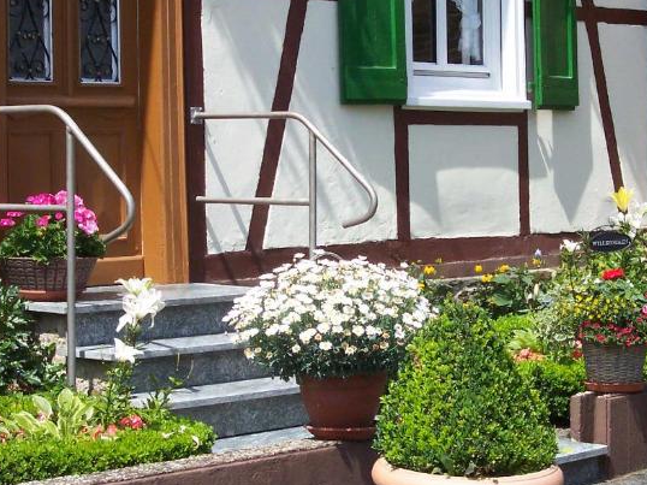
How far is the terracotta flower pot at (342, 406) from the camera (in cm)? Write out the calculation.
Edge pixels: (297, 382), (387, 382)
True size ≈ 33.8 cm
Apparent size = 387 − 297 = 90 px
Focal length ≈ 1460 px
Distance = focal length × true size ÷ apparent size = 1460 × 33.8 ÷ 90 = 548.3 cm
